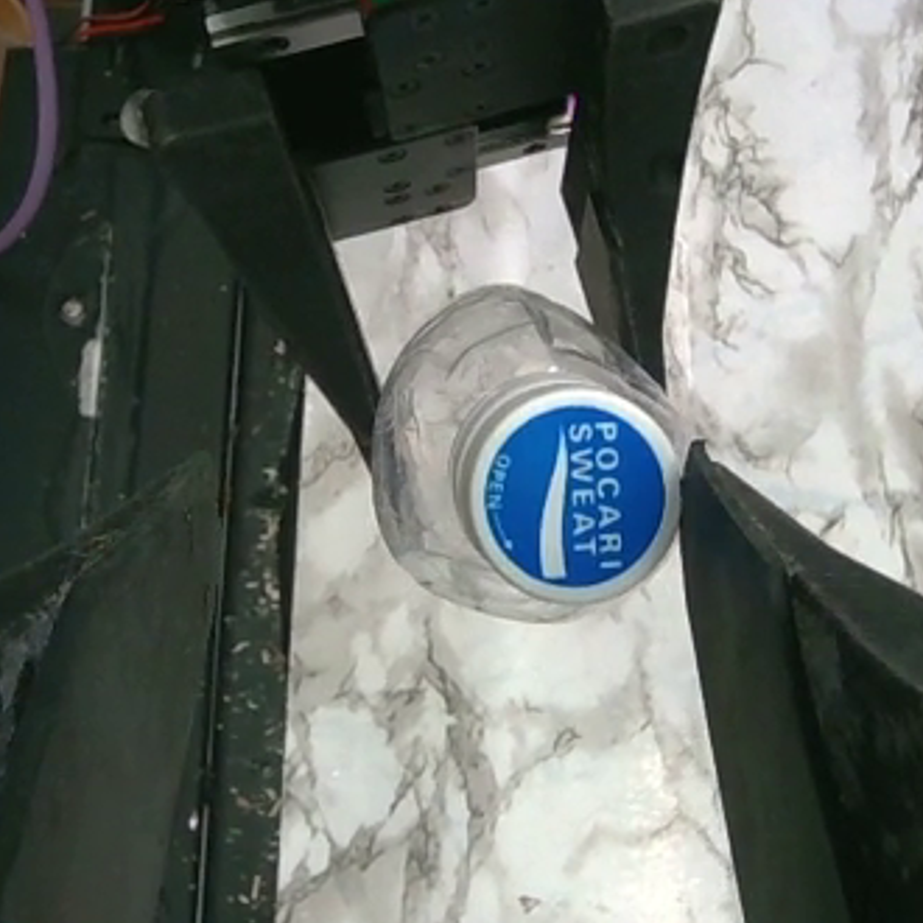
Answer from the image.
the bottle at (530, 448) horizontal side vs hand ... right
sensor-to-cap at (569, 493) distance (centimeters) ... 14.6
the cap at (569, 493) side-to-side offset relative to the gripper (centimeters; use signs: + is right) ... 1.6
